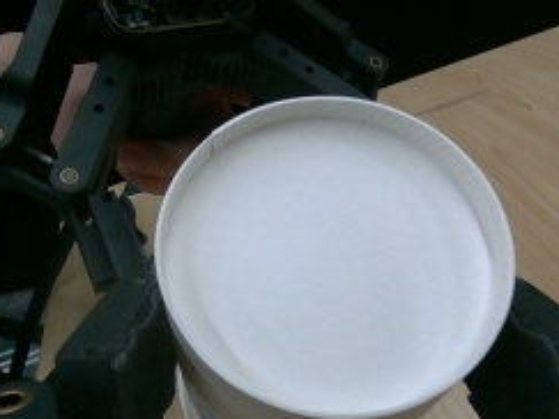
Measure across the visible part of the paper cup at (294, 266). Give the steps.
Actual span ≈ 5.4 cm
Edges: (184, 163), (436, 399)
Apparent span = sqrt((436 - 184)^2 + (399 - 163)^2) = 345 px
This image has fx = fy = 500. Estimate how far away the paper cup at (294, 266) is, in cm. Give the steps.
Distance = focal length * actual span / apparent span = 500 * 5.4 / 345 = 7.8 cm
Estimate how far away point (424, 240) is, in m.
0.085
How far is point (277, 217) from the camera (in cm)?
8.6
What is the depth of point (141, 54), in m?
0.157
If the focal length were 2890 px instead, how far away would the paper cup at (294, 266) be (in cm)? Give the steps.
Distance = focal length * actual span / apparent span = 2890 * 5.4 / 345 = 45.2 cm
